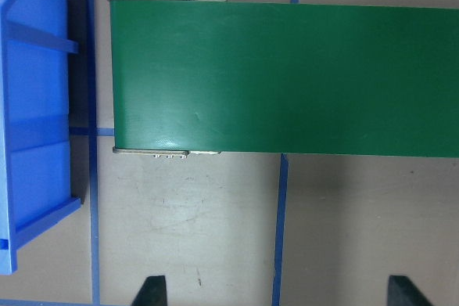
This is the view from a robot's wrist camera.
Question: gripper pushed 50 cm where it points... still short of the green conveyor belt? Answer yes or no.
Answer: No

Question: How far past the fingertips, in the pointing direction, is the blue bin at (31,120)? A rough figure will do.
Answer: About 21 cm

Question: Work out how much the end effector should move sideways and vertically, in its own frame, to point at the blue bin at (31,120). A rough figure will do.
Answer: 24 cm left, 7 cm up

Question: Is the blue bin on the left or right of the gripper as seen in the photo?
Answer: Left

